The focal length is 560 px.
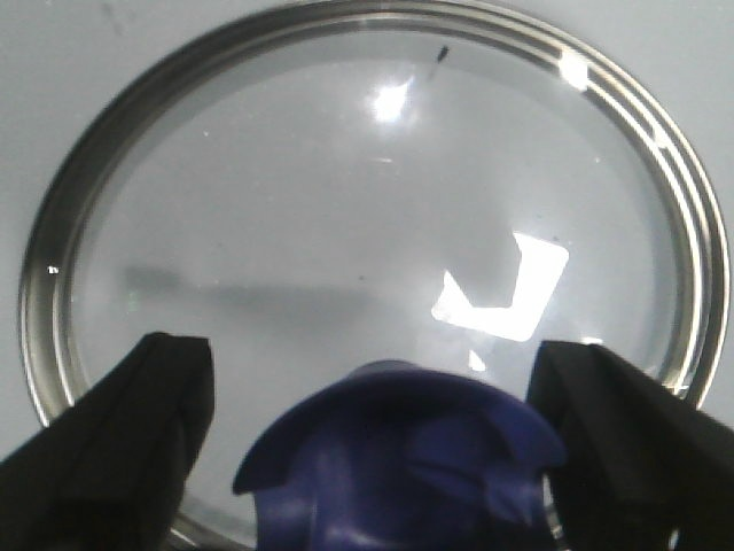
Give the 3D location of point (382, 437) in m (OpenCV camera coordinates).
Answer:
(0.002, 0.030, 0.091)

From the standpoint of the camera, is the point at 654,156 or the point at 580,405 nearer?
the point at 580,405

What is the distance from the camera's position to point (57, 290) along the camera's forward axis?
13.5 cm

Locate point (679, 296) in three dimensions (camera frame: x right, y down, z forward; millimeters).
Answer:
(82, 12, 150)

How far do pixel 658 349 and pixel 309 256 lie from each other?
99 mm

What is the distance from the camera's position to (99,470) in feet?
0.242

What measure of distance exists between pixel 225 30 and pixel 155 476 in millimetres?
85

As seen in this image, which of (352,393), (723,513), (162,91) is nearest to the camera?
(723,513)

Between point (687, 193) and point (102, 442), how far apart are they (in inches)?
5.35

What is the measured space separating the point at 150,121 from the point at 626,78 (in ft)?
0.346

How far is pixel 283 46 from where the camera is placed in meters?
0.119

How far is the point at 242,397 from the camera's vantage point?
0.151 m

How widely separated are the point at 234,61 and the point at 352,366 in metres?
0.081

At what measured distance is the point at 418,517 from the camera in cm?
9.0

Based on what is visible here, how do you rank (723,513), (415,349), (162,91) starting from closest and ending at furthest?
1. (723,513)
2. (162,91)
3. (415,349)

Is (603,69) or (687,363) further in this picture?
(687,363)

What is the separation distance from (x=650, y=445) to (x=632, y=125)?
0.259 ft

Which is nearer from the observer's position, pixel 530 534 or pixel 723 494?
pixel 723 494

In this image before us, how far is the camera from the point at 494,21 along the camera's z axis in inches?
4.73

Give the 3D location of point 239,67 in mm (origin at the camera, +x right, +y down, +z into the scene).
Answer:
(-27, -39, 120)

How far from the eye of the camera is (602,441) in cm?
8.3

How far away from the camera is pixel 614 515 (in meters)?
0.074

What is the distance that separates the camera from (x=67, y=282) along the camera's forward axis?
5.32 inches
